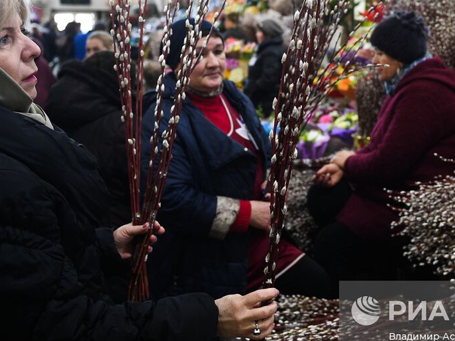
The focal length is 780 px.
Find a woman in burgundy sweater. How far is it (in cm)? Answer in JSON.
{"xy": [389, 155], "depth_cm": 241.8}
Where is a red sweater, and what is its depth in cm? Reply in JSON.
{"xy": [408, 147], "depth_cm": 240.5}
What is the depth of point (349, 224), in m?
2.541
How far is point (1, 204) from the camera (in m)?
1.302
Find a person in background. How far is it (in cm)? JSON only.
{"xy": [216, 192], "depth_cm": 217.3}
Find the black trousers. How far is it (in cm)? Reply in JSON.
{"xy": [285, 284], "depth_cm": 230.2}
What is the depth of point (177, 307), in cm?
141.3
